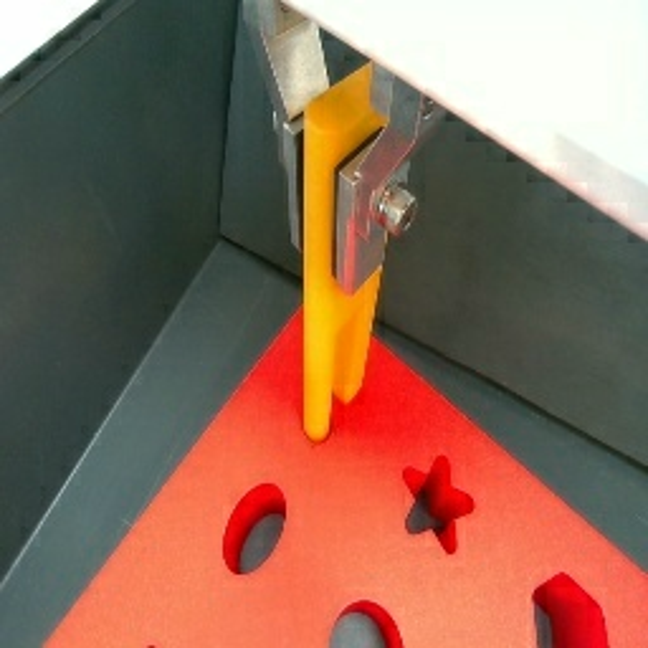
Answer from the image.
Work out how far the surface at [380, 555] is from the camera's viewpoint. -> ~0.195 m
Compute the depth of the surface at [211, 537] in camera coordinates. -> ~0.199 m
How far away does the surface at [59, 418] sit from the point where this was shot? -> ~0.247 m
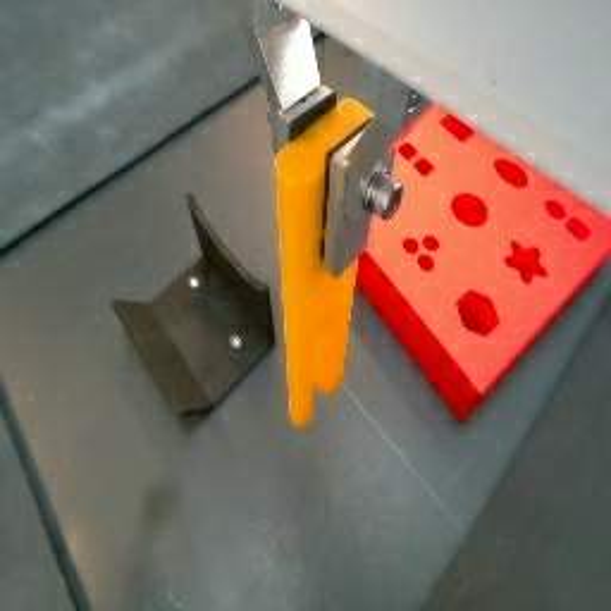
Work out how far the surface at [395, 359] is from the camera's viewpoint. -> ~0.367 m
Compute the depth of the surface at [289, 70] in camera coordinates. -> ~0.119 m
How far away does the surface at [223, 96] sit from the point where this was shot? -> ~0.544 m
